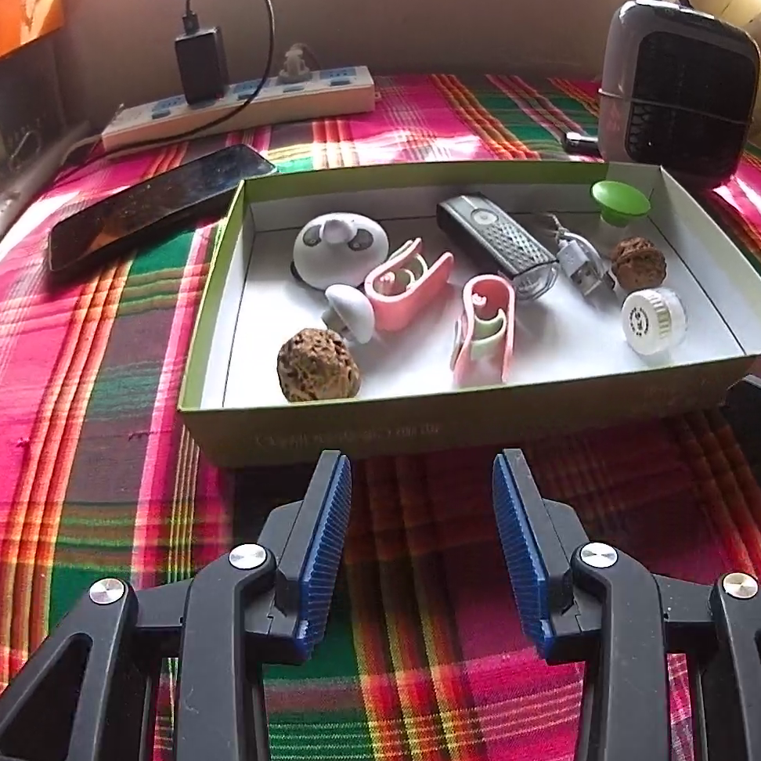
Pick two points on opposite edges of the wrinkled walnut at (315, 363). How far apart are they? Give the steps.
Actual span ≈ 2.7 cm
Endpoints: (277, 367), (354, 360)
Span in pixels = √((354 - 277)² + (367 - 360)²) = 77 px
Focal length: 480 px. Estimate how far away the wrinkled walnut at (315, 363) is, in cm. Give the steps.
Distance = focal length × actual span / span in pixels = 480 × 2.7 / 77 = 16.8 cm
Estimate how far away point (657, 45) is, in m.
0.23
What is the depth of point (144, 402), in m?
0.18
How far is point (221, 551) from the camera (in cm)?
13.7
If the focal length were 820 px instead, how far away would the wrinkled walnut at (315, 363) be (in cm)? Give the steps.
Distance = focal length × actual span / span in pixels = 820 × 2.7 / 77 = 28.8 cm
